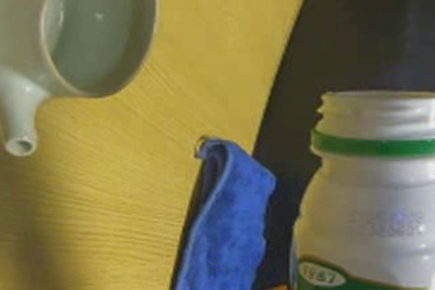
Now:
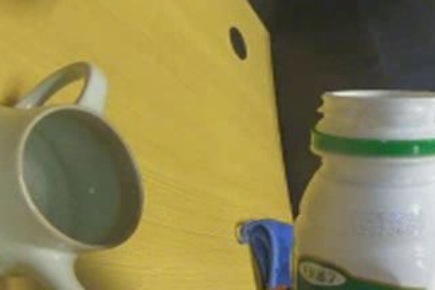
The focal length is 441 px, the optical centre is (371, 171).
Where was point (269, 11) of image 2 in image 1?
out of view
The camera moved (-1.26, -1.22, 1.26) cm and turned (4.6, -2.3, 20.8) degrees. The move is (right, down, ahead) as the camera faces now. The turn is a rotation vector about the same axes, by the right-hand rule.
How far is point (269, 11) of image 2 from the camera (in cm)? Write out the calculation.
Match in image 1: out of view, so can't triangulate
Depth by eye ~ 63.3 cm
